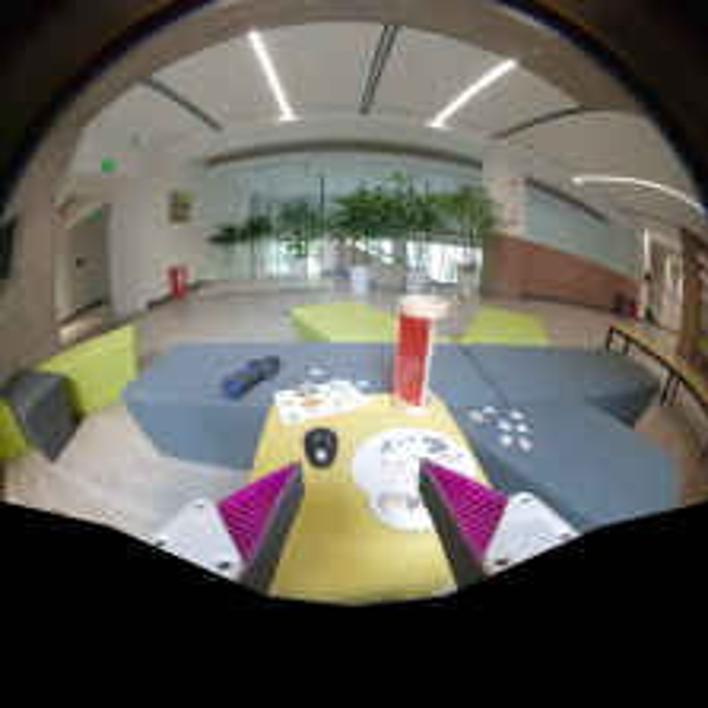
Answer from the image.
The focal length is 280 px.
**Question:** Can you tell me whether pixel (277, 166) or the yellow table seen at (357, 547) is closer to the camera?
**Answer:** yellow table seen at (357, 547)

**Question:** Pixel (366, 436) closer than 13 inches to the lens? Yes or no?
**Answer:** No

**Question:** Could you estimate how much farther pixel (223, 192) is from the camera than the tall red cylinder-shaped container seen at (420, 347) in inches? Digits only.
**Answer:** 190.6

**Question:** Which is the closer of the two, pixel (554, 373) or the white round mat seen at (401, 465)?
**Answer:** white round mat seen at (401, 465)

